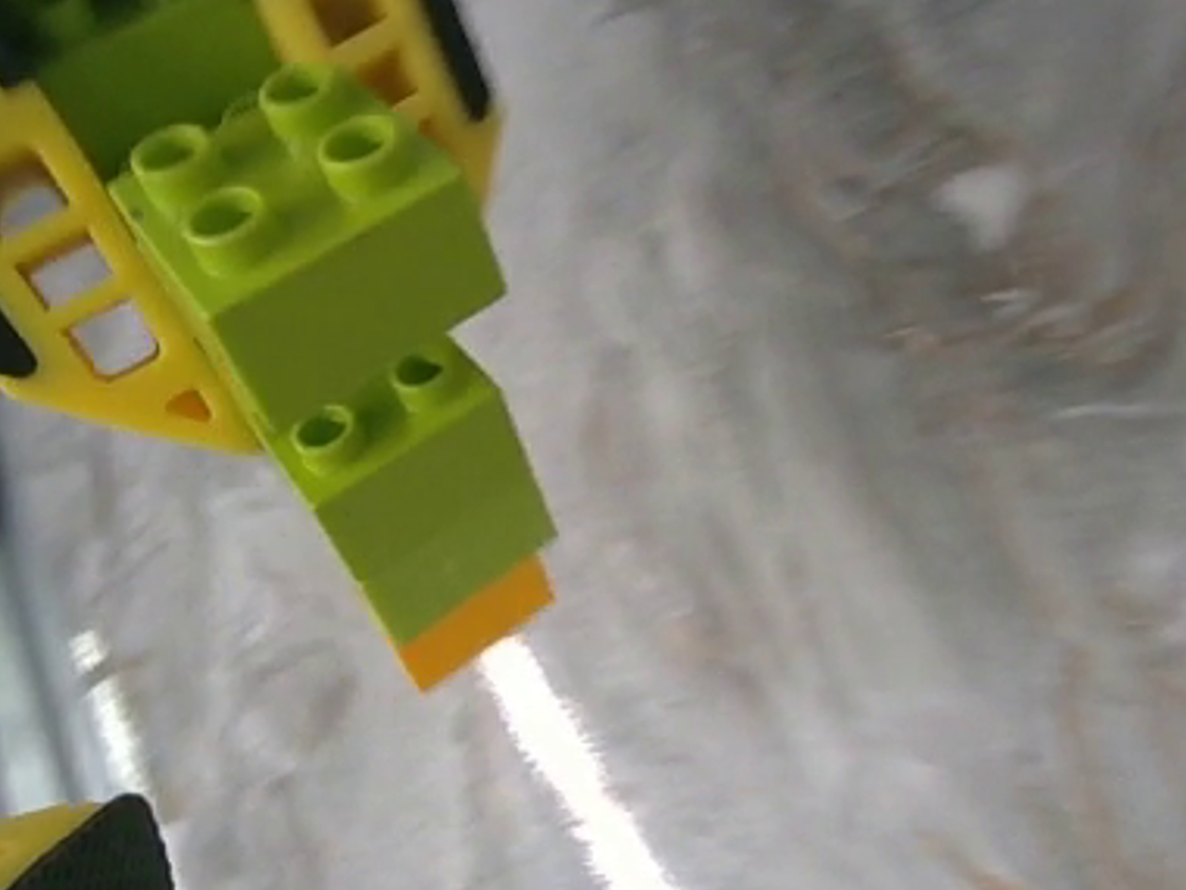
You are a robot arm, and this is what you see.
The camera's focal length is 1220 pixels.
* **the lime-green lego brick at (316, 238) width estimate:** 3.2 centimeters
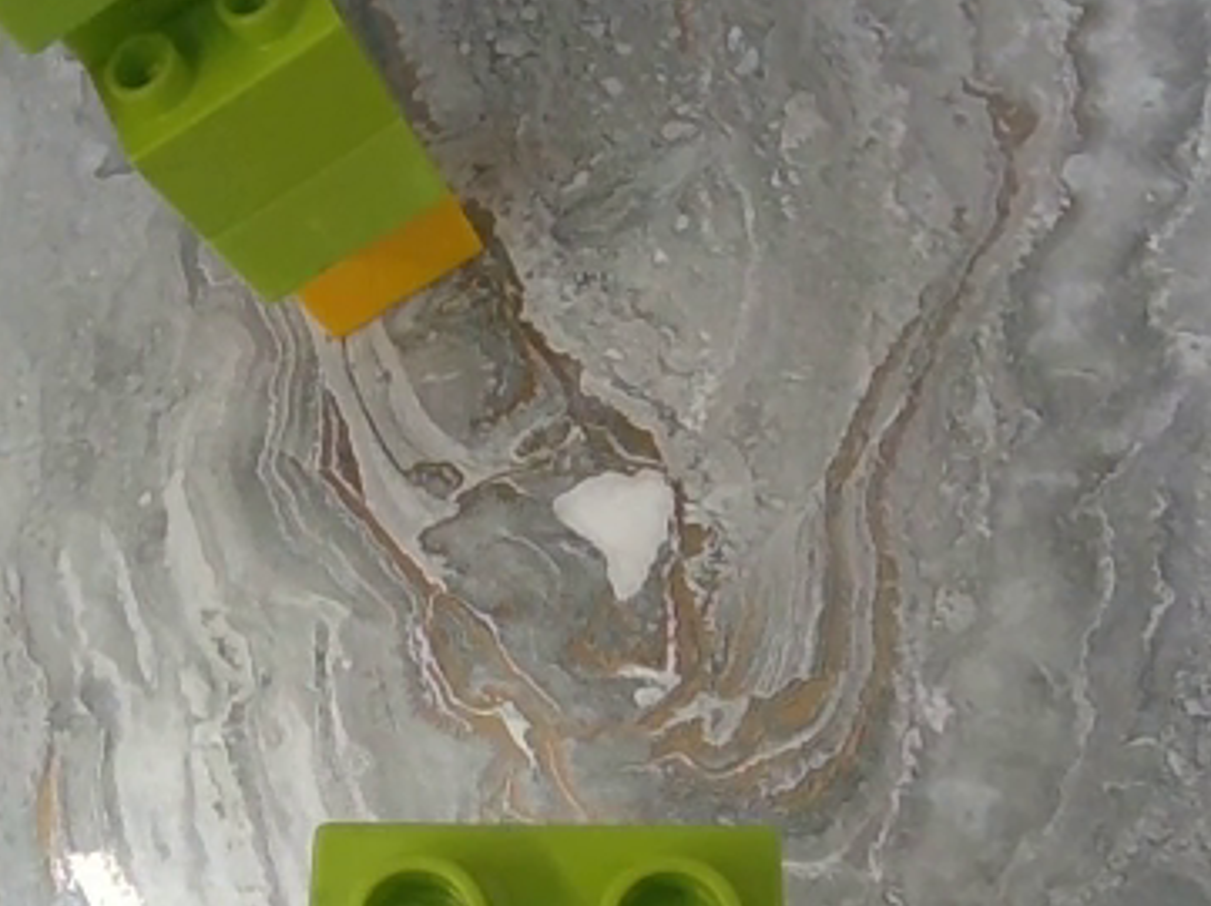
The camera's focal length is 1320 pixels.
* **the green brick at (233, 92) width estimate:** 2.9 centimeters
